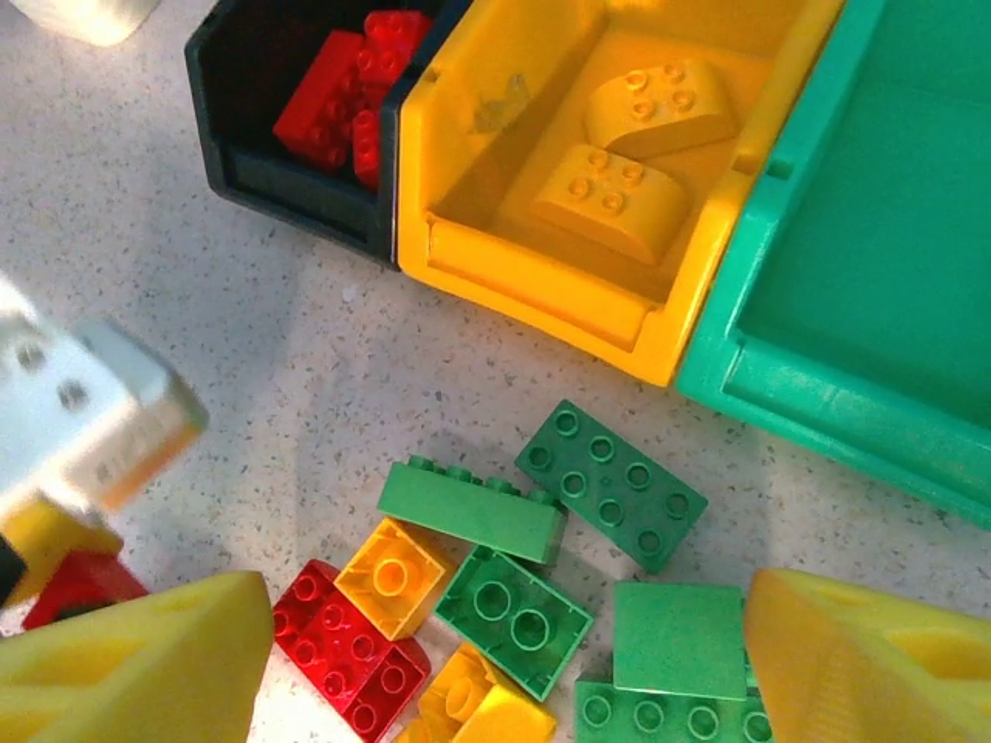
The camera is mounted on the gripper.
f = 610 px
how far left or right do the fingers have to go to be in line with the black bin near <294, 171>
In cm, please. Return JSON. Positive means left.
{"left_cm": 9.2}
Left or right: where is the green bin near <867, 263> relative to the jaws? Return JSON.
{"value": "right"}
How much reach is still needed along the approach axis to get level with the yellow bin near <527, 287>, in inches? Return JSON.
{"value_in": 5.9}
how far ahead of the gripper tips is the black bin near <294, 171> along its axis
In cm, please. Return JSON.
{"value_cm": 21.1}
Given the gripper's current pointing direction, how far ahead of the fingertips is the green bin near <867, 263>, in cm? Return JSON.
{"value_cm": 16.1}
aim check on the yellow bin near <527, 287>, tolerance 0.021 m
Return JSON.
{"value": true}
